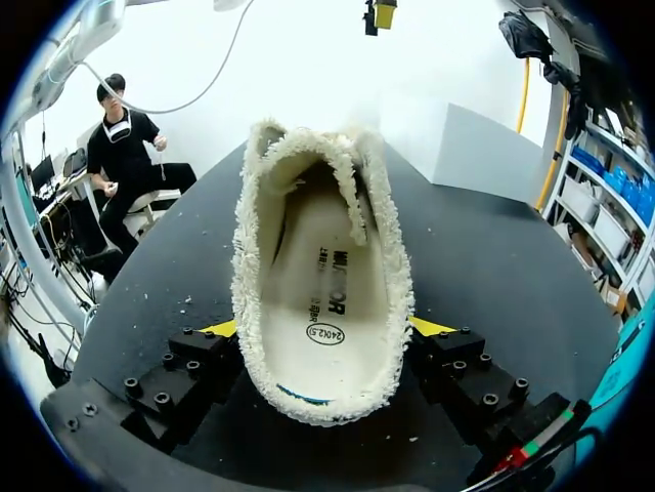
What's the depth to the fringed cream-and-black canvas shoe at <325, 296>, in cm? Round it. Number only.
11

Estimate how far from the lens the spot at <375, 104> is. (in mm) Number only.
1145

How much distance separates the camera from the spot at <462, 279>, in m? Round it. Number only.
0.16

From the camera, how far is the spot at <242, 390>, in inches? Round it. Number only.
4

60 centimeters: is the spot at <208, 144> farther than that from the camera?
Yep.

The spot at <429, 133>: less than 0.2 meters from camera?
Nope.

